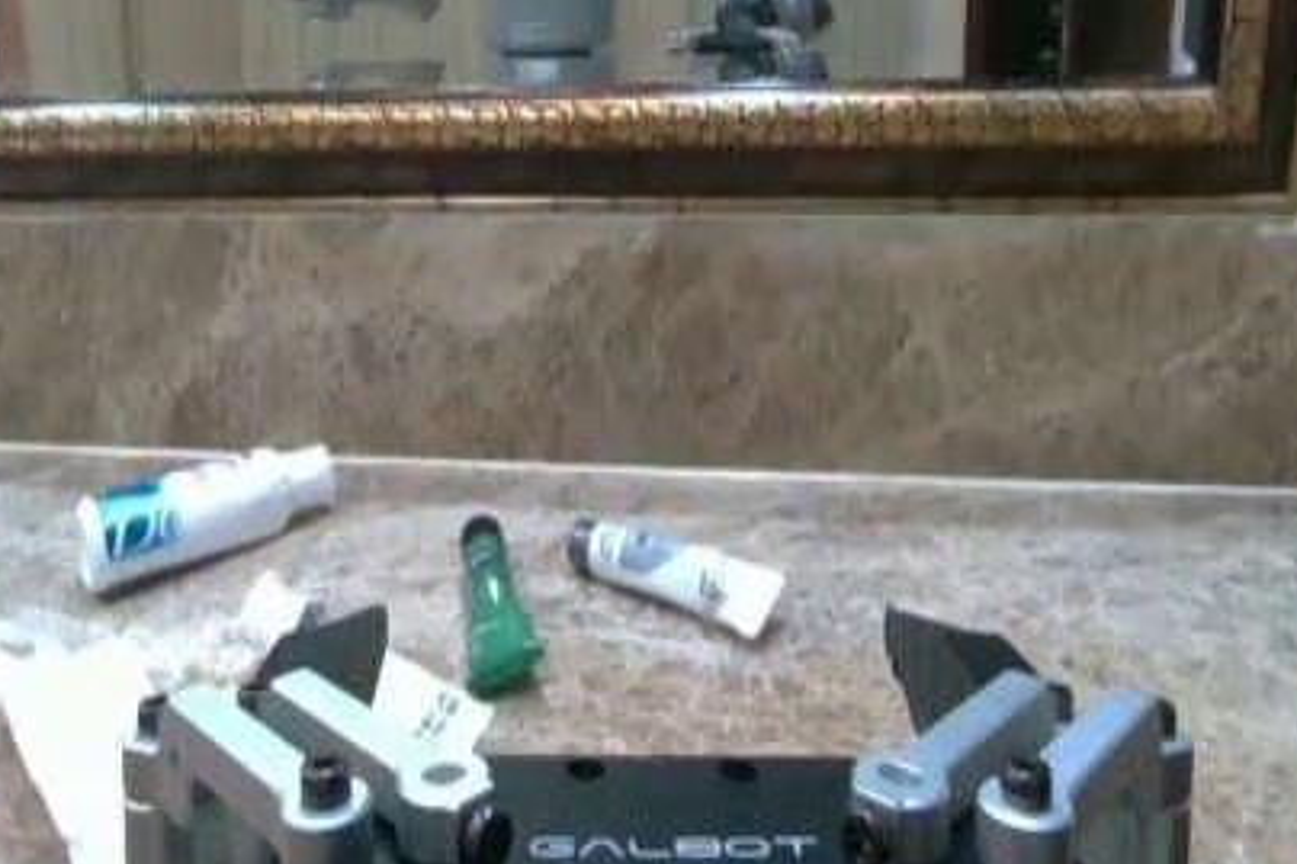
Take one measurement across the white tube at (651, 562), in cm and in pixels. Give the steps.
Real size ~ 11.2 cm
Edge pixels: (569, 531), (773, 609)
Size in the image = sqrt((773 - 569)**2 + (609 - 531)**2) = 218 px
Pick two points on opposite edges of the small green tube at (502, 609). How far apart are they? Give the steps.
Real size ~ 7.9 cm
Edge pixels: (499, 524), (506, 691)
Size in the image = sqrt((506 - 499)**2 + (691 - 524)**2) = 167 px
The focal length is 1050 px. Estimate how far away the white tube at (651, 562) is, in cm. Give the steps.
Distance = focal length * real size / size in the image = 1050 * 11.2 / 218 = 53.9 cm
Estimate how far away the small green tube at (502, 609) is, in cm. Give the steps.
Distance = focal length * real size / size in the image = 1050 * 7.9 / 167 = 49.7 cm
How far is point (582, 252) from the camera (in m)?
0.629
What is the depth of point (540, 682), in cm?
47.8
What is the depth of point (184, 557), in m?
0.568
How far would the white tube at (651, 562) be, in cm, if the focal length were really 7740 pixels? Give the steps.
Distance = focal length * real size / size in the image = 7740 * 11.2 / 218 = 397.7 cm
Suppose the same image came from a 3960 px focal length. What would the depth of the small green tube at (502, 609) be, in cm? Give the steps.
Distance = focal length * real size / size in the image = 3960 * 7.9 / 167 = 187.3 cm
